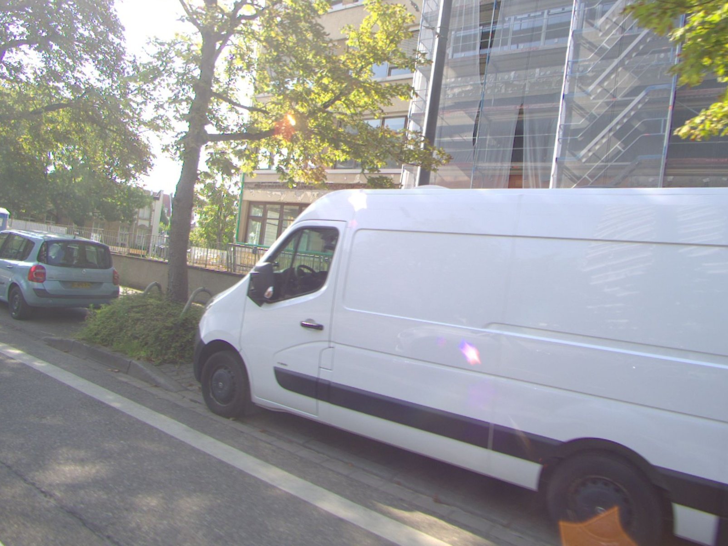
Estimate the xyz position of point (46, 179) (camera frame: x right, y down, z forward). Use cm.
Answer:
(-2810, -792, 4226)

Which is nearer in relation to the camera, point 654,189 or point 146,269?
point 654,189

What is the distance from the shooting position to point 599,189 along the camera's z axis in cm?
305

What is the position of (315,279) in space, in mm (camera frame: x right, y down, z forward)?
(-438, 57, 4220)

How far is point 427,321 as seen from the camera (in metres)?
3.50

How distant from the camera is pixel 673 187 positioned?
280cm

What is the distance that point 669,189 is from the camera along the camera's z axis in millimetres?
2812

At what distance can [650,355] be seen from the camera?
2.68m

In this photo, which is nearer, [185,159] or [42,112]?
[185,159]

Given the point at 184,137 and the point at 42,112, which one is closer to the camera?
the point at 184,137

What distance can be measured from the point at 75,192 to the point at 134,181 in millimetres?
34484

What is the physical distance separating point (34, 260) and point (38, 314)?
1.26 meters

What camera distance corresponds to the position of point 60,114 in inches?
560

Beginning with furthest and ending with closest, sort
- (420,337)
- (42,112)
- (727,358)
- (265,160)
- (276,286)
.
(42,112)
(265,160)
(276,286)
(420,337)
(727,358)

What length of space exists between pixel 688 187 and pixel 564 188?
0.75 m

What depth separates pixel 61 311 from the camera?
9.70 meters

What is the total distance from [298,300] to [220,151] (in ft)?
12.2

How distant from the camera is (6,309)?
30.4 feet

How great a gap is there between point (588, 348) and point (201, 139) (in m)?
6.48

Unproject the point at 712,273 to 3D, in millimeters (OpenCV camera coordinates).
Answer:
(2133, 4, 2602)

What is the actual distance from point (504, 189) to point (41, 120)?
48.1 feet

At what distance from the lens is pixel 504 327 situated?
3.23 metres

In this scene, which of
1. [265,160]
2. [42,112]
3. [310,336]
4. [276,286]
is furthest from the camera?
[42,112]
